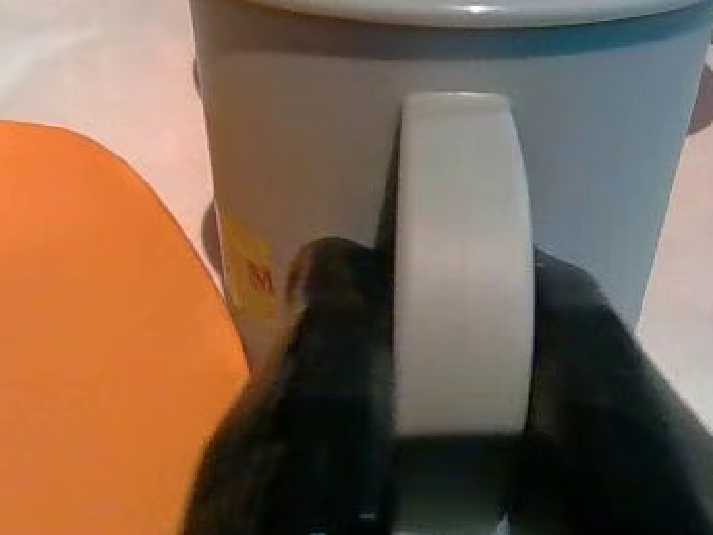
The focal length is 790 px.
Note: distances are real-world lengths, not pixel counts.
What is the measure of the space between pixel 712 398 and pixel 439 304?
10.4cm

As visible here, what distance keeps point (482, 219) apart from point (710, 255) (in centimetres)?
13.5

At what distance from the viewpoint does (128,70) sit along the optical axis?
0.930ft

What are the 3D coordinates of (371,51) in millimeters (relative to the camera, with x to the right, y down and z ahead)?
(2, -25, 89)

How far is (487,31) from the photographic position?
0.085 meters

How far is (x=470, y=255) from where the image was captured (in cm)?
6.9

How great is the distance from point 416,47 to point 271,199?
0.123 feet

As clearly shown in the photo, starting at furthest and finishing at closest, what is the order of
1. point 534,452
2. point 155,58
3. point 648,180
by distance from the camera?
1. point 155,58
2. point 648,180
3. point 534,452

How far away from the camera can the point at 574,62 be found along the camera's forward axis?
0.090m

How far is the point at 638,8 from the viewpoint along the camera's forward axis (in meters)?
0.088

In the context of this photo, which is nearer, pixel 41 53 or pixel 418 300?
pixel 418 300

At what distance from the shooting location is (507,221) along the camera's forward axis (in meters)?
0.071

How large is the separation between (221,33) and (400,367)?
0.189 ft

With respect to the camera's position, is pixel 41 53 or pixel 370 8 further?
pixel 41 53

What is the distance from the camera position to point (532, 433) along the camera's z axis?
0.068 metres

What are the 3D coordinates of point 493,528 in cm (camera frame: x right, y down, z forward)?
(1.3, 2.5, 7.8)

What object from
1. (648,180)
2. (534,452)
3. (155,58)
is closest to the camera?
(534,452)

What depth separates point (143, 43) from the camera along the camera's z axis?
30.5 centimetres

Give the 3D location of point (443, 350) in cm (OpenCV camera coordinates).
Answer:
(0.7, 0.7, 6.7)

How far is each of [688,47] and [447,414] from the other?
0.064 meters

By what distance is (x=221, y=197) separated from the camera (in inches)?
5.44

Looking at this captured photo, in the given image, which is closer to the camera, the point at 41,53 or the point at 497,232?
the point at 497,232

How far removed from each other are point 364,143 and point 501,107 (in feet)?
0.060
